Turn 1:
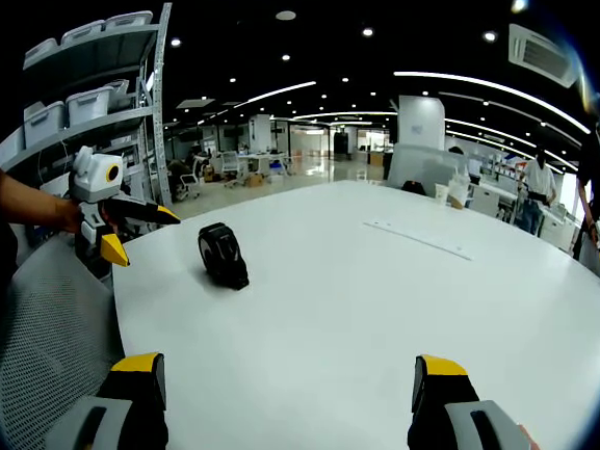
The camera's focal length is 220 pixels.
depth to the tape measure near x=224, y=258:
304 mm
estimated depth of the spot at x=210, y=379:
164 mm
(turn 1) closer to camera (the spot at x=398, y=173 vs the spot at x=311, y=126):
the spot at x=398, y=173
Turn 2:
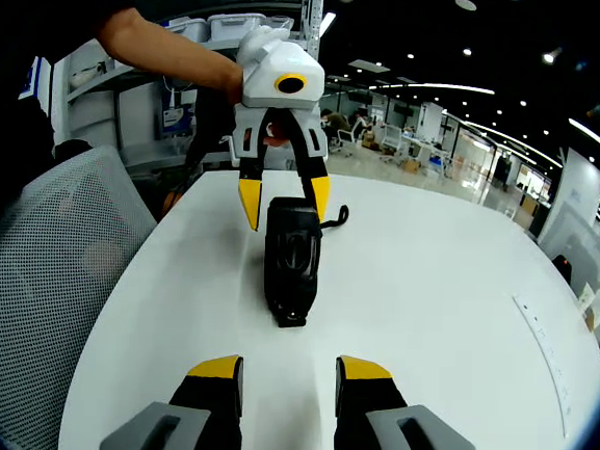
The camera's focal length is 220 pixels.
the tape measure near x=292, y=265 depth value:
168 mm
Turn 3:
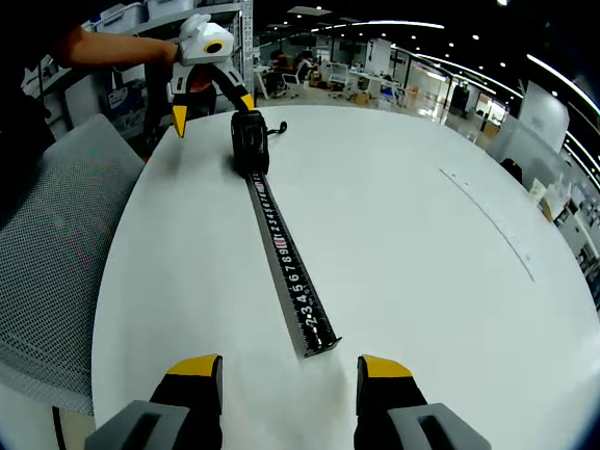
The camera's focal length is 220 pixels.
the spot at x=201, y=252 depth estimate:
200 mm
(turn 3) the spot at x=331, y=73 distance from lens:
3810 mm
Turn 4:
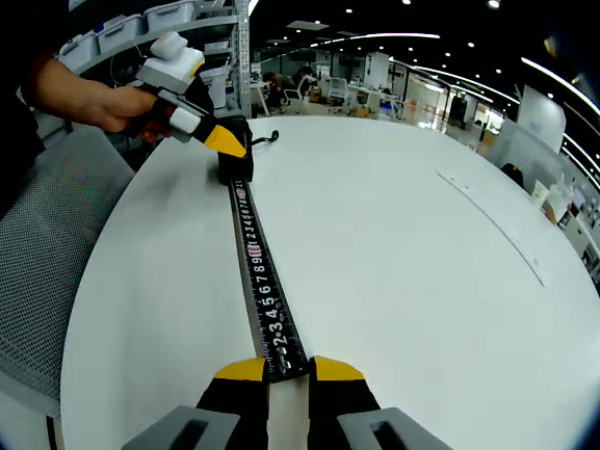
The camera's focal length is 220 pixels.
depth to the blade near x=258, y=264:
167 mm
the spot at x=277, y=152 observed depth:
376 mm
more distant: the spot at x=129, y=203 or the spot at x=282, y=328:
the spot at x=129, y=203
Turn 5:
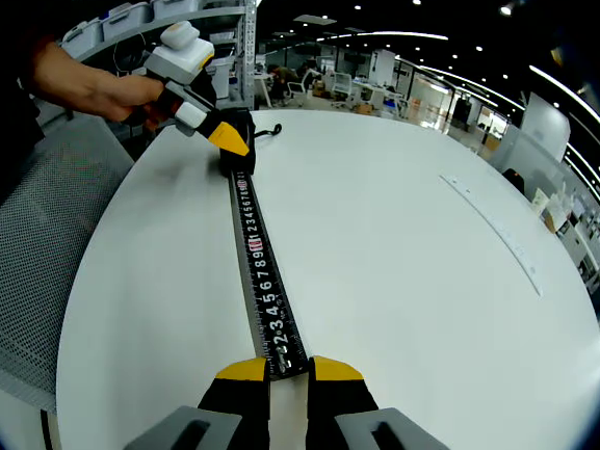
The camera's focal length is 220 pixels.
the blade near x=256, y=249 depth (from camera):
175 mm
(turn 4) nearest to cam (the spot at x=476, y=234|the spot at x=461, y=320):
the spot at x=461, y=320
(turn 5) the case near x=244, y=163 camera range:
270 mm
